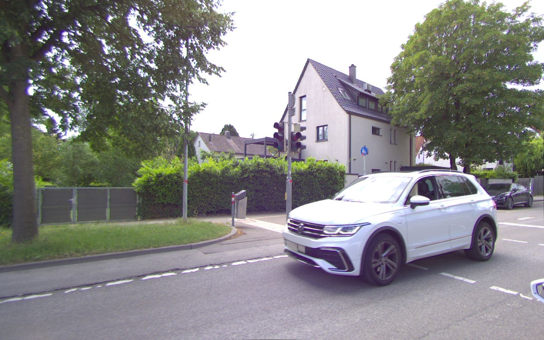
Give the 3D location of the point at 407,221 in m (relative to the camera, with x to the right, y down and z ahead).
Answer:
(2.01, 0.72, 4.21)

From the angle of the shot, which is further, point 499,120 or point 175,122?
point 499,120

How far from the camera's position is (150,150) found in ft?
27.5

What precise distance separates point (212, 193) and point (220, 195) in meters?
0.38

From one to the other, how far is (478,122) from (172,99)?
1924 centimetres

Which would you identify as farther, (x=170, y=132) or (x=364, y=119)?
(x=364, y=119)

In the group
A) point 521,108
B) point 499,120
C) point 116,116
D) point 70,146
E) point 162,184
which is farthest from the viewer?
point 70,146

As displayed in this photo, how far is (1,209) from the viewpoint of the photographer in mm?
10911

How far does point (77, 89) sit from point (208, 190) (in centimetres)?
676

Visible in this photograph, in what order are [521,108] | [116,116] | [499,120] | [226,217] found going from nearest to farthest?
[116,116]
[226,217]
[521,108]
[499,120]

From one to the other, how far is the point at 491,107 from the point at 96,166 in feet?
113

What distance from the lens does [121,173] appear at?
26696 millimetres

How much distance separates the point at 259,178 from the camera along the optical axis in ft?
46.0

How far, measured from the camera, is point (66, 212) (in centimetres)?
1202

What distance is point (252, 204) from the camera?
14.2 m

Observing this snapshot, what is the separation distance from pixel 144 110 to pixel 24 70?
11.6 ft

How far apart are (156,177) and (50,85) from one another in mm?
6551

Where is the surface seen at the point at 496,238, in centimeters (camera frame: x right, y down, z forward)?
(439, 126, 550)

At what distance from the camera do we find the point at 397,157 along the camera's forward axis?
25912 mm

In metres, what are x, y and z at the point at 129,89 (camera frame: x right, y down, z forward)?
(-3.37, -1.84, 6.52)

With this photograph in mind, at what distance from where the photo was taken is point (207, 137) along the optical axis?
3933 centimetres

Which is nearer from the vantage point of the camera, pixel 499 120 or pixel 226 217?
pixel 226 217

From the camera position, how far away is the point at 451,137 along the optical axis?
745 inches
